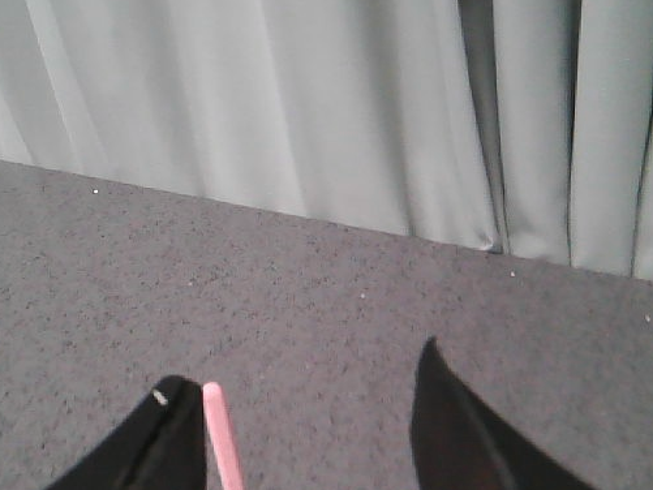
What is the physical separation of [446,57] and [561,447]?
29.2cm

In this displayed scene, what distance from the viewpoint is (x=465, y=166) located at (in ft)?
1.84

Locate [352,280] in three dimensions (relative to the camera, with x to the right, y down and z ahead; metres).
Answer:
(0.024, 0.033, 0.587)

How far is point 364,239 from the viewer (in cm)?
64.0

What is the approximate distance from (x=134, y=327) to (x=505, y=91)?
0.36m

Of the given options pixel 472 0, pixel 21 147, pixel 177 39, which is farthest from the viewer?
pixel 21 147

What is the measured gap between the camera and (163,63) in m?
0.65

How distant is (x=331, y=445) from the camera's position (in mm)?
440

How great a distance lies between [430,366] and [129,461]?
54 millimetres

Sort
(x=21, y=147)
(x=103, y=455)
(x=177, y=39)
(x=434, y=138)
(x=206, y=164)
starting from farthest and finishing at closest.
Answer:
(x=21, y=147) → (x=206, y=164) → (x=177, y=39) → (x=434, y=138) → (x=103, y=455)

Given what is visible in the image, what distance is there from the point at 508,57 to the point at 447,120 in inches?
2.95

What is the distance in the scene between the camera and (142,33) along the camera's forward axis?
63.7cm

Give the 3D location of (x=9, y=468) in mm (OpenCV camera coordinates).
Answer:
(-221, 156, 441)

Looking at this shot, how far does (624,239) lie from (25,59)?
2.151ft

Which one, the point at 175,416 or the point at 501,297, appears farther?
the point at 501,297

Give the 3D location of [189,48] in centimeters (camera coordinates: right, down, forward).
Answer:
(-13.5, -19.4, 62.8)

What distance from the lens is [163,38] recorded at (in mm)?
636

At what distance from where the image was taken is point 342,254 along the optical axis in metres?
0.62

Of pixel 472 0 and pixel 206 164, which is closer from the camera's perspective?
pixel 472 0

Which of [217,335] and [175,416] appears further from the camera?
[217,335]

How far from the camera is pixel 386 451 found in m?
0.43

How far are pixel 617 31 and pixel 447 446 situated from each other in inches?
17.59

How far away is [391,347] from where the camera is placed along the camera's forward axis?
1.688 feet
